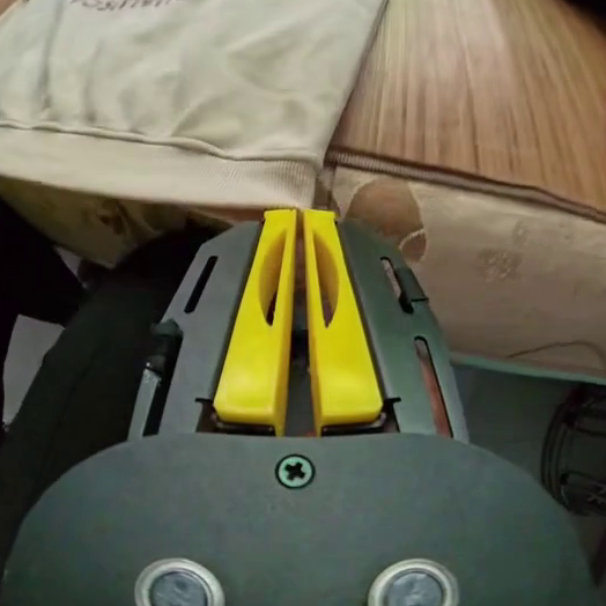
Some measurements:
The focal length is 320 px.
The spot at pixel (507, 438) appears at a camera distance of 78.4 centimetres.
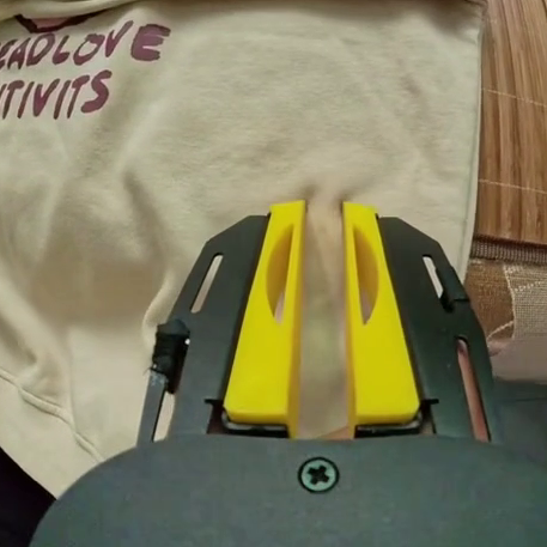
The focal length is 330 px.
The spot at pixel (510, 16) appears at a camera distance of 19.7 centimetres.
